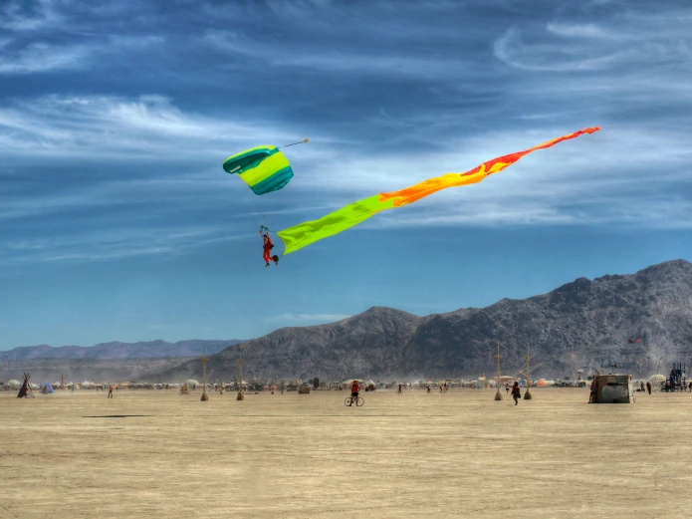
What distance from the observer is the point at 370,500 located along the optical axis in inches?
506

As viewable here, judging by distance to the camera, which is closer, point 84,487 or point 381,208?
point 84,487

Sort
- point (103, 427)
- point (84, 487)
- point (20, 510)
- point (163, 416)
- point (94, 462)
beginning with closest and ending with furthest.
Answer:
point (20, 510), point (84, 487), point (94, 462), point (103, 427), point (163, 416)

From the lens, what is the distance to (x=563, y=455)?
1938 cm

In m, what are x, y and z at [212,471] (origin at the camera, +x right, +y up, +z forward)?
(-2.32, -3.68, 16.71)

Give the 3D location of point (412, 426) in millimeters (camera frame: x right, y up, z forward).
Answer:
(2189, -5490, 31652)

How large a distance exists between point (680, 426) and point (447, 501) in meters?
20.5

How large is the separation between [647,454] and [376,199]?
8450 millimetres

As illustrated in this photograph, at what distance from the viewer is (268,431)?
2915 centimetres

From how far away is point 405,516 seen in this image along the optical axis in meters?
11.5

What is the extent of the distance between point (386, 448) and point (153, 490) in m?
8.39

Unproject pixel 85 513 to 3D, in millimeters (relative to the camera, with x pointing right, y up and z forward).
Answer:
(-3226, -3140, 11878)

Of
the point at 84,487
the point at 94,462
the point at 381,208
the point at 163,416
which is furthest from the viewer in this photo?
the point at 163,416

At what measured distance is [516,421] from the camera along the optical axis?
34666 millimetres

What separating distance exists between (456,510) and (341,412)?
34.7m

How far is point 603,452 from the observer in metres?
20.0

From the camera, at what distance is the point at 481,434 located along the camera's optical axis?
26795mm

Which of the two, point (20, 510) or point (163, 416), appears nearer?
point (20, 510)

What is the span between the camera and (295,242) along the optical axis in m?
23.7

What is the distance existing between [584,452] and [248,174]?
41.4ft

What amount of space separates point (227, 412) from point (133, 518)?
3671cm

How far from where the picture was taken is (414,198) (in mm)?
22441
